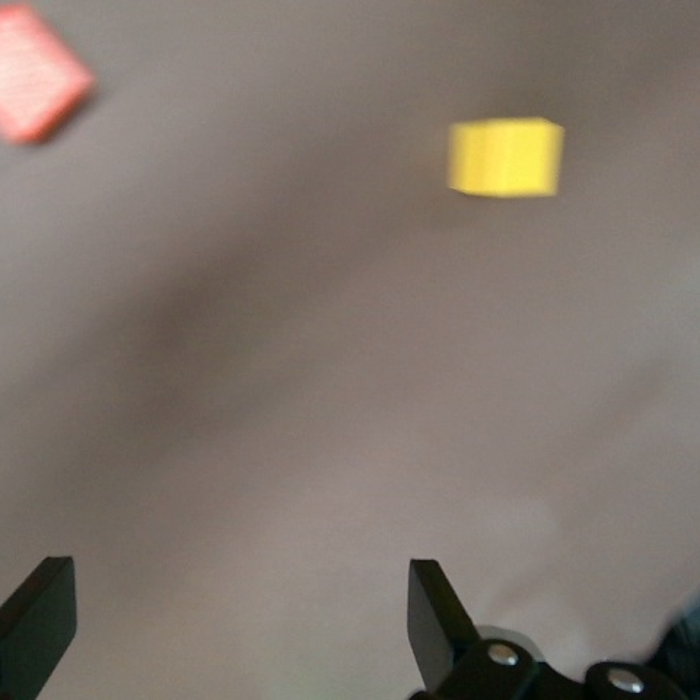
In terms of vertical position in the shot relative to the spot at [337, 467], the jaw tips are further down.
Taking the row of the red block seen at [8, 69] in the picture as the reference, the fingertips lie below it.
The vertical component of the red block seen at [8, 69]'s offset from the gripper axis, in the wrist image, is 203 mm up.
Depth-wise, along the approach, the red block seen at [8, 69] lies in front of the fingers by 152 mm.
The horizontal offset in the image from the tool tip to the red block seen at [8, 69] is 135 mm to the left.
